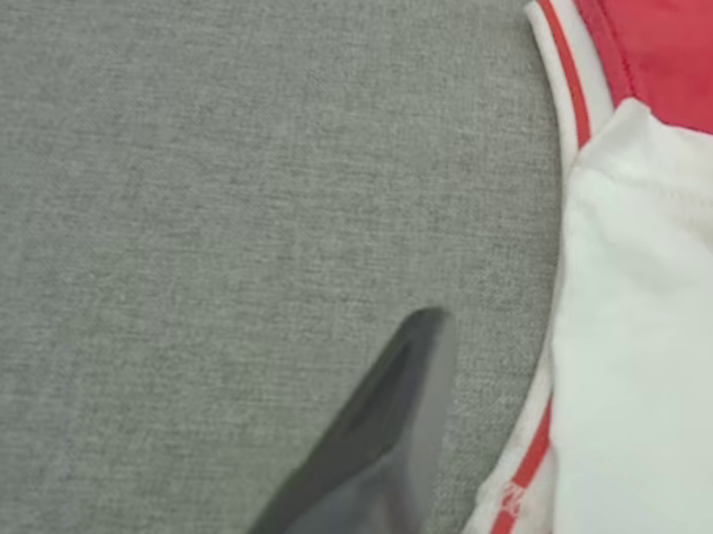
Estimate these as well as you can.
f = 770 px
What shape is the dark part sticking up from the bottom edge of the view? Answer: Long and tapered
Who's farther from the camera here, pixel (312, 232) or the point near (673, 390)? Answer: Pixel (312, 232).
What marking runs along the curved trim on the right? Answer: A red stripe runs along it.
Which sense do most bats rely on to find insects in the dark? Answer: They rely on hearing, listening for the echoes of their own calls.
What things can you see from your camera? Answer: I can see red and white cloth that looks like clothing, a grey woven surface and a dark gripper finger.
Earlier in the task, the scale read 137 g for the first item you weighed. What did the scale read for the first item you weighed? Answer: 137 g
